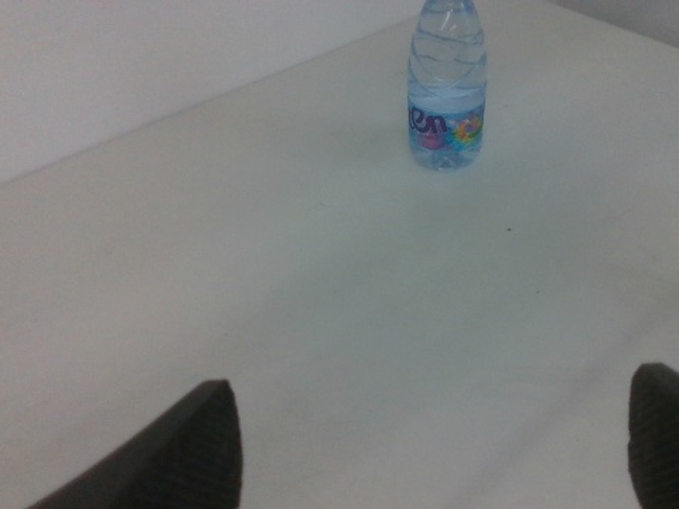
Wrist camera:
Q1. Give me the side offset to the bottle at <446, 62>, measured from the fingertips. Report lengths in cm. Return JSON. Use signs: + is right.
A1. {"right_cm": 1.7}

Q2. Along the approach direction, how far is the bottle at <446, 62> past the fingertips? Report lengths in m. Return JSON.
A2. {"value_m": 0.421}

